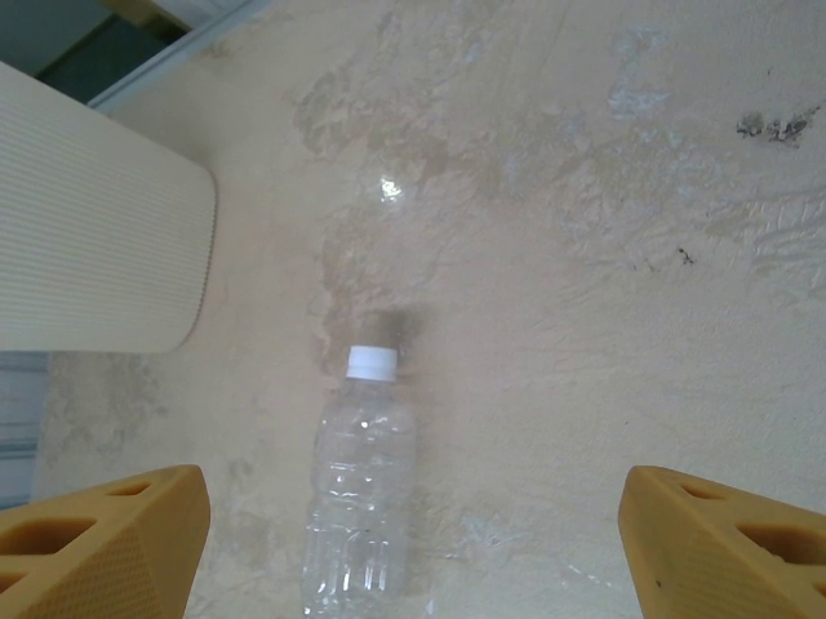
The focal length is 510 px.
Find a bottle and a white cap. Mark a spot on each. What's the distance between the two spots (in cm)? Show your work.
Bottle: at (365, 441), depth ≈ 30.1 cm
White cap: at (371, 361), depth ≈ 31.1 cm
Difference in the image plane ≈ 4.6 cm
Depth difference = 31.1 - 30.1 = 1.0 cm
Total distance = sqrt(difference in the image plane^2 + depth difference^2) = sqrt(4.6^2 + 1.0^2) = 4.7 cm
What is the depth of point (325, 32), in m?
0.455
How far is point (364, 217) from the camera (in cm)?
39.2
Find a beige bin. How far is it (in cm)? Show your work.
Pixel: (107, 213)
Opposite edges: (107, 119), (107, 350)
Apparent size = 350 - 119 = 231 px
Real size ≈ 19.7 cm
Distance from the camera = focal length * real size / apparent size = 510 * 19.7 / 231 = 43.5 cm
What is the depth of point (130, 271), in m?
0.427
